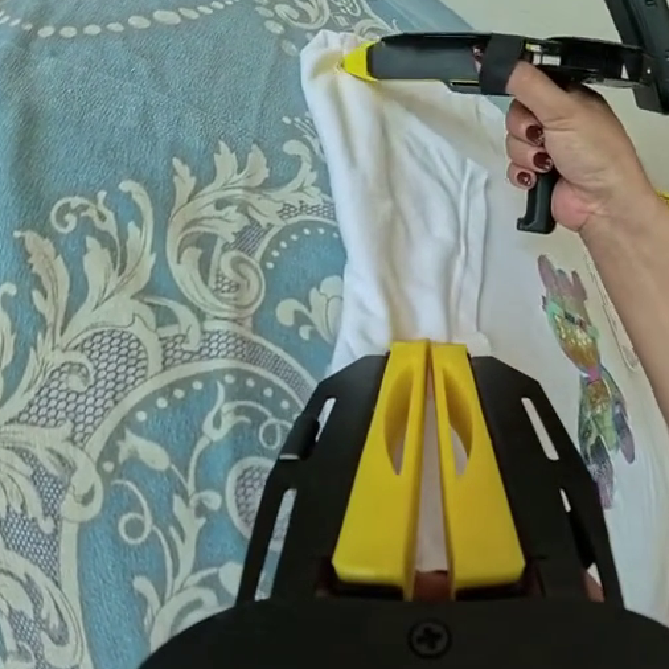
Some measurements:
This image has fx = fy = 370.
1. What's the straight distance from the surface at (467, 548) over to the surface at (403, 103)?
About 43.6 cm.
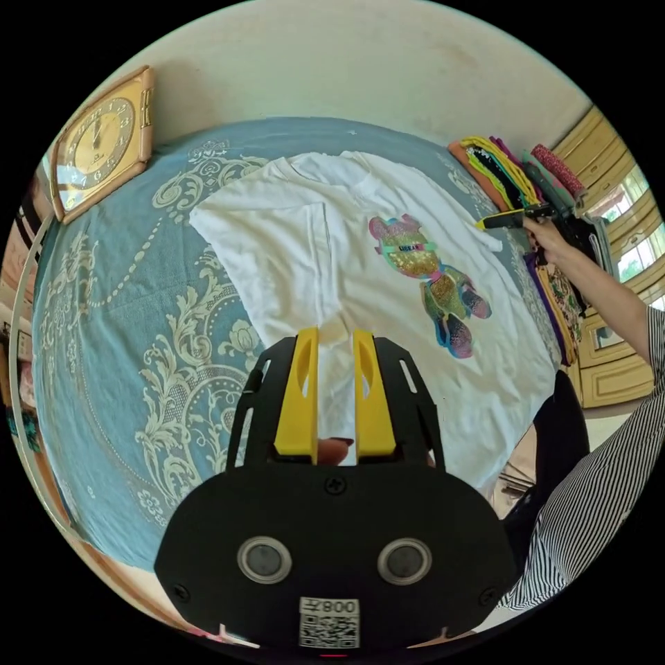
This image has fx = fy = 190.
2. What's the straight distance from the surface at (300, 242) over to the surface at (224, 420)?
About 26.9 cm.
